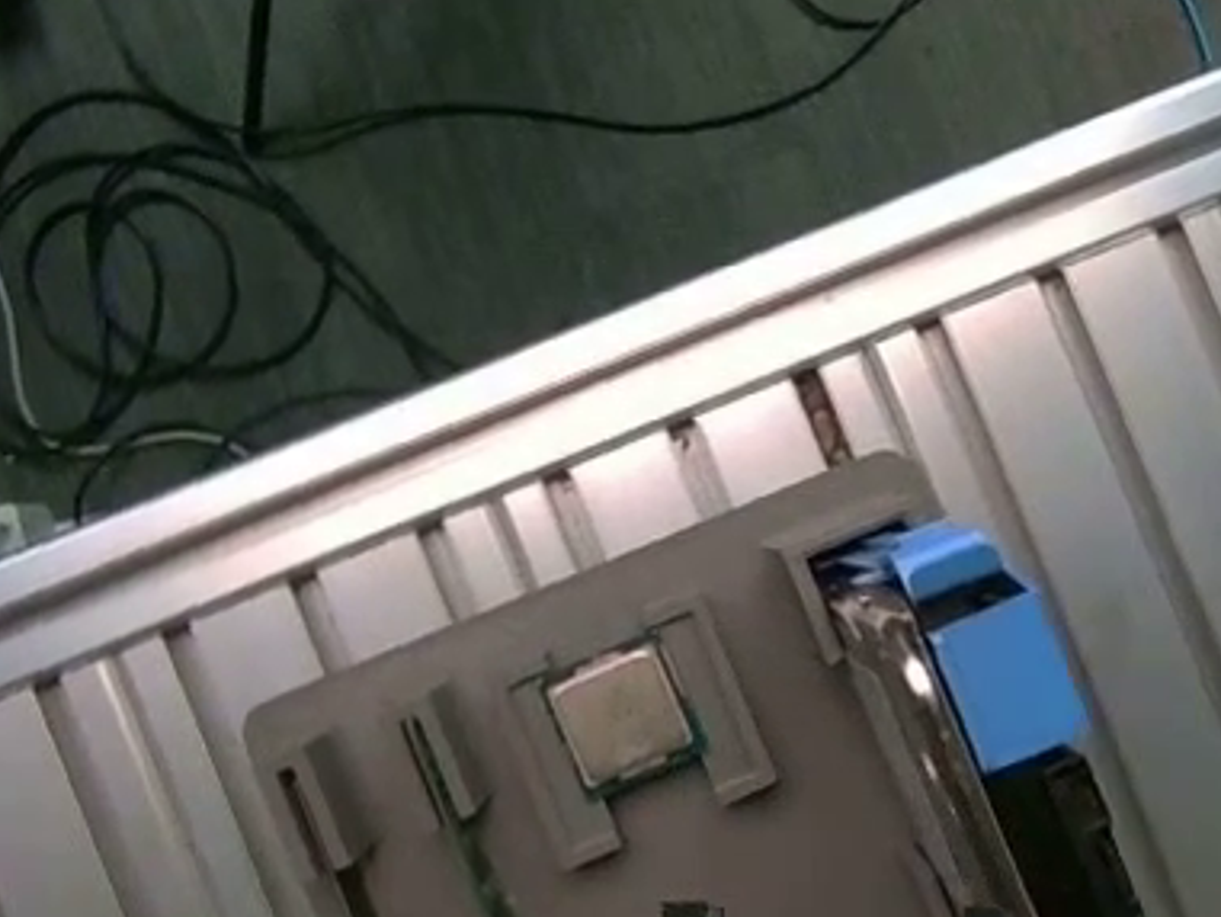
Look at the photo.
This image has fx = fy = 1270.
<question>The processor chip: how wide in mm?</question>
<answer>34 millimetres</answer>
